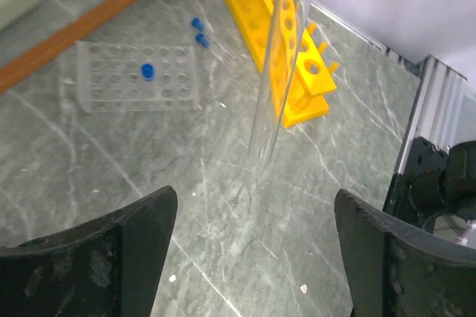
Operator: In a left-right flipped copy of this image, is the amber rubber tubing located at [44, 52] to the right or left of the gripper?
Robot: right
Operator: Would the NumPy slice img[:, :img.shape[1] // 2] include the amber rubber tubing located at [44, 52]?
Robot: yes
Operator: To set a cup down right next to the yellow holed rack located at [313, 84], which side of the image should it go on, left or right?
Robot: right
